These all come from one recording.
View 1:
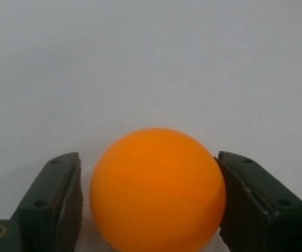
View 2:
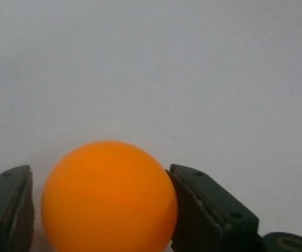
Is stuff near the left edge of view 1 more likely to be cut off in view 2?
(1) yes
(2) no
1
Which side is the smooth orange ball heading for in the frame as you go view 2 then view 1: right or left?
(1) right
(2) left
1
